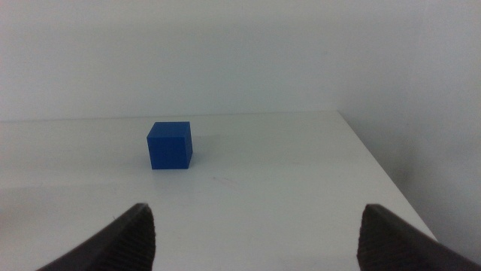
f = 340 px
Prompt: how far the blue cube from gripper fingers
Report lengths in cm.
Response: 34.9

